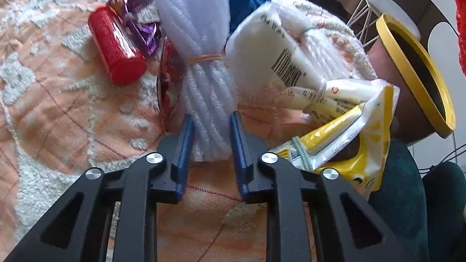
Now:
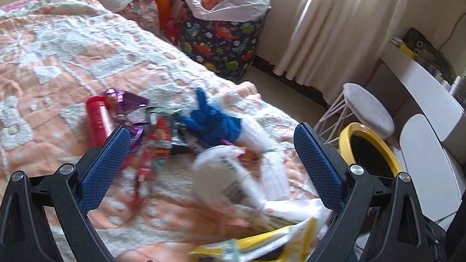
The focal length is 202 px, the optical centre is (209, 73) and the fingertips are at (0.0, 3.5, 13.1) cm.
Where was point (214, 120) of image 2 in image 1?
[240, 2]
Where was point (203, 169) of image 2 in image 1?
[241, 40]
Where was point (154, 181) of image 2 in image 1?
[182, 84]
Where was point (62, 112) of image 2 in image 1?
[65, 41]
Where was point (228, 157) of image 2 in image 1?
[271, 16]
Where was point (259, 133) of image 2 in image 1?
[295, 12]
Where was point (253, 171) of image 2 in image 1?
[301, 48]
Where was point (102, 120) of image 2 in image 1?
[108, 26]
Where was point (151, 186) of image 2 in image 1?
[178, 91]
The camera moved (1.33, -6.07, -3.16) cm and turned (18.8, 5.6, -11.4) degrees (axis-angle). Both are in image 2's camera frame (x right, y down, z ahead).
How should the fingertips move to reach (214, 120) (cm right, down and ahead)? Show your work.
In image 1: (240, 2)
Lens distortion: too large to triangulate
Estimated depth ≈ 25.3 cm
Right of the camera ≈ 0.6 cm
Down from the camera ≈ 6.1 cm
Offset = (right, down, depth) - fingertips = (0.6, 6.1, 25.3) - (0.0, 3.5, 13.1) = (0.6, 2.6, 12.2) cm
Would closing now pinch that exact spot? no
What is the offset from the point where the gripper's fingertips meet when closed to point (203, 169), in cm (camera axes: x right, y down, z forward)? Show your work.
In image 1: (241, 40)
Lens distortion: too large to triangulate
Estimated depth ≈ 16.3 cm
Right of the camera ≈ -0.5 cm
Down from the camera ≈ 8.5 cm
Offset = (right, down, depth) - fingertips = (-0.5, 8.5, 16.3) - (0.0, 3.5, 13.1) = (-0.5, 5.0, 3.2) cm
Would closing now pinch that exact spot? no
